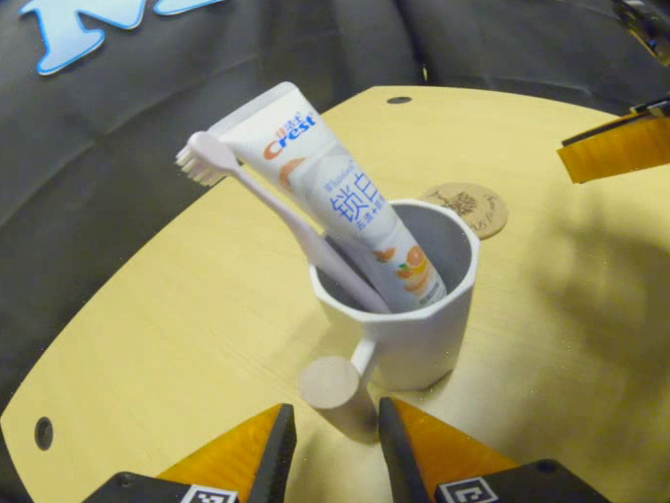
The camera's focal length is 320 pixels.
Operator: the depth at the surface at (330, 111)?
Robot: around 67.1 cm
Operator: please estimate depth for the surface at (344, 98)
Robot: around 70.5 cm
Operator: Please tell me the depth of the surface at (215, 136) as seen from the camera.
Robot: around 11.2 cm
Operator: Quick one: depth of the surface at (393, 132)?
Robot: around 51.2 cm
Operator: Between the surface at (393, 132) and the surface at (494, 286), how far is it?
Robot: around 37.4 cm
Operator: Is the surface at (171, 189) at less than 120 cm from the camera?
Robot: yes
